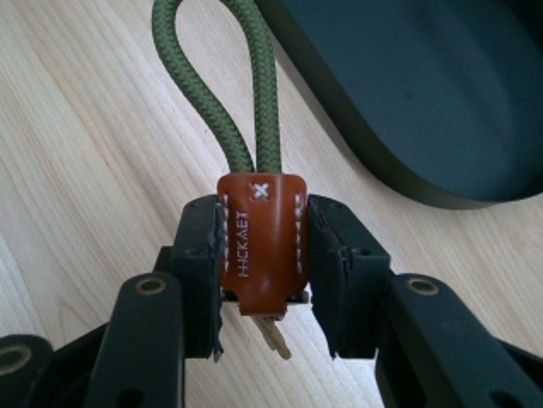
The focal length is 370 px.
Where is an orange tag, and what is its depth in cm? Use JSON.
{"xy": [263, 198], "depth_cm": 9.7}
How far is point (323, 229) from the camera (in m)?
0.088
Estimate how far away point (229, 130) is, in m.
0.108
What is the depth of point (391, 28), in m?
0.235
